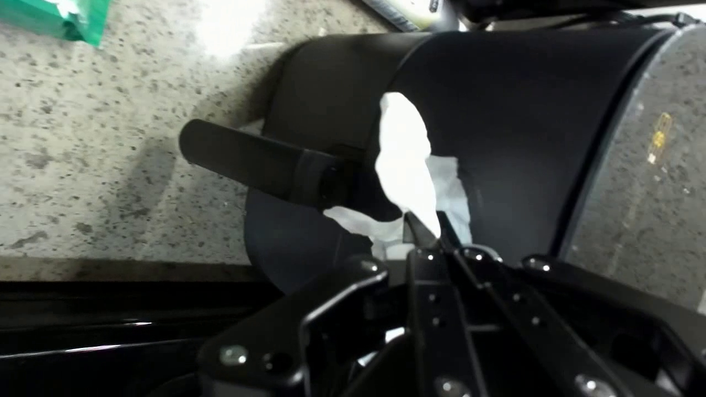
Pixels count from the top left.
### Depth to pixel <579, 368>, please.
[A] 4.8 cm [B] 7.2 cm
B

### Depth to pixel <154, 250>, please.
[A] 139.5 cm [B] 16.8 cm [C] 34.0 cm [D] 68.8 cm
C

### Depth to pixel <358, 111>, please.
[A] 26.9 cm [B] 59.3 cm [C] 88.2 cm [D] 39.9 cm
A

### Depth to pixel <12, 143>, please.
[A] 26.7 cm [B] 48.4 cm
A

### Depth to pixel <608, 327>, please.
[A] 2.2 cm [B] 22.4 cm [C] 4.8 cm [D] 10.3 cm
D

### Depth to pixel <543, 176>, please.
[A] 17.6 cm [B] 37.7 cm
A

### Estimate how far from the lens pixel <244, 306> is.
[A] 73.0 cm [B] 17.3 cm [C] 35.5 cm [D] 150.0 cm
C

